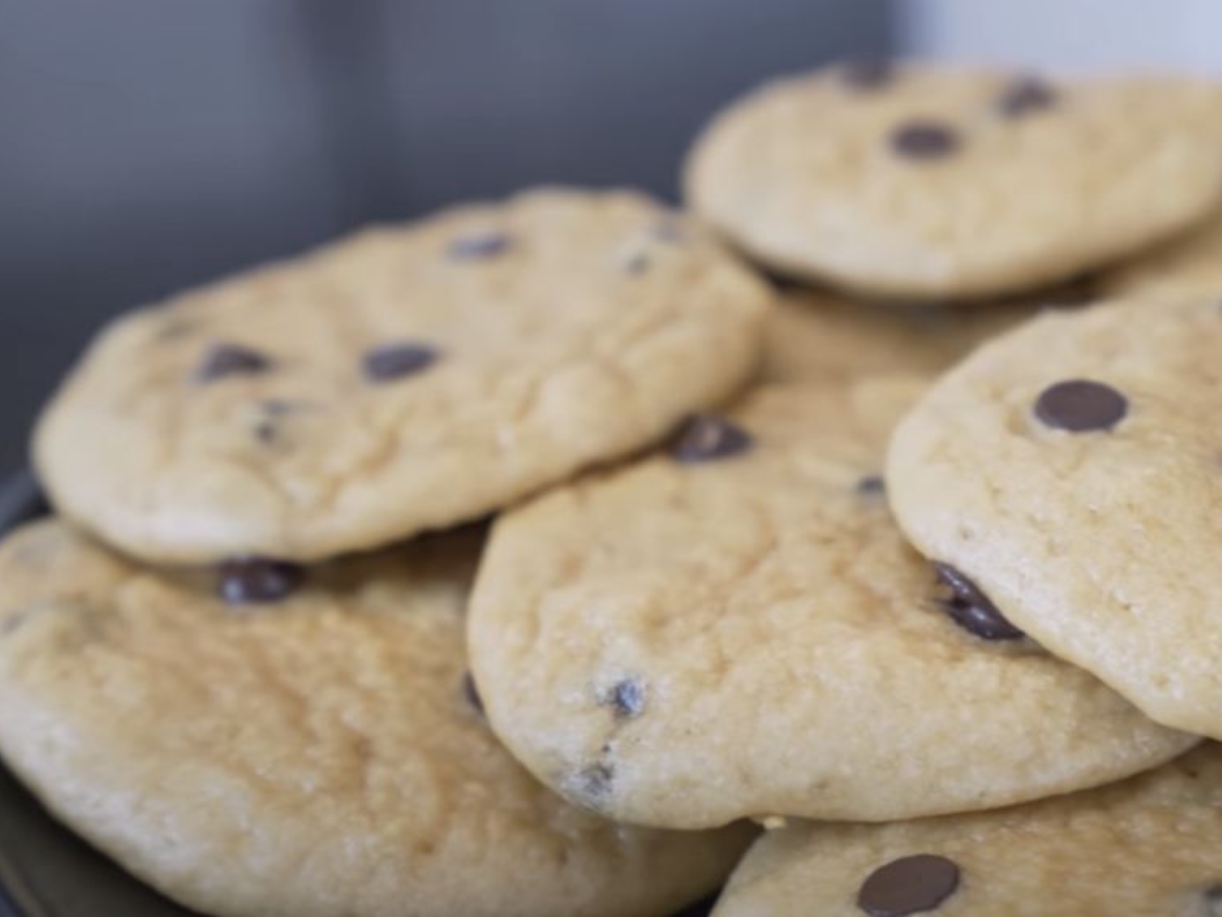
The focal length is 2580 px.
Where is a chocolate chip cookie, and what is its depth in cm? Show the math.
Location: (396, 380)
Endpoints: (41, 473), (756, 281)
Span in pixels = √((756 − 41)² + (473 − 281)²) = 740 px
Real span ≈ 8.2 cm
Distance = focal length × real span / span in pixels = 2580 × 8.2 / 740 = 28.6 cm
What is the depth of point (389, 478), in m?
0.266
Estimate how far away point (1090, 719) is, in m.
0.234
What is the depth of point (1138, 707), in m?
0.230
